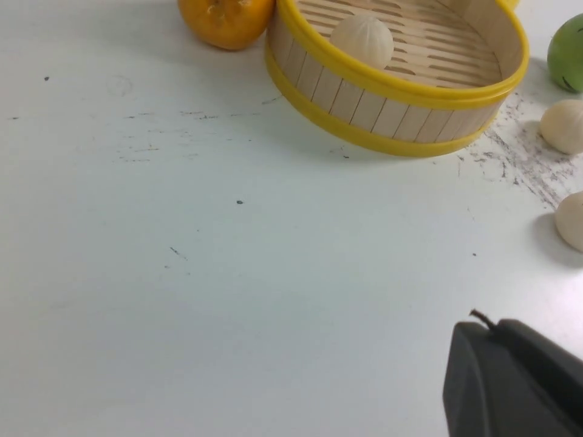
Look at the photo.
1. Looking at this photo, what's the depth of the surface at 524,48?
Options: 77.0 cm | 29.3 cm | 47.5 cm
47.5 cm
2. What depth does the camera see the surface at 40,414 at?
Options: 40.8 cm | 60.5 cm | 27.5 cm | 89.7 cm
27.5 cm
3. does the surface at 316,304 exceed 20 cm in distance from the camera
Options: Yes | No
Yes
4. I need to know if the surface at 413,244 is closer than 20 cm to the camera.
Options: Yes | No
No
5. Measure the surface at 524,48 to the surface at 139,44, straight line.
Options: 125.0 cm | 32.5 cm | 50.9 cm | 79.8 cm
32.5 cm
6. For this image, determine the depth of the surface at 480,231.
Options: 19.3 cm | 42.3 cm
42.3 cm
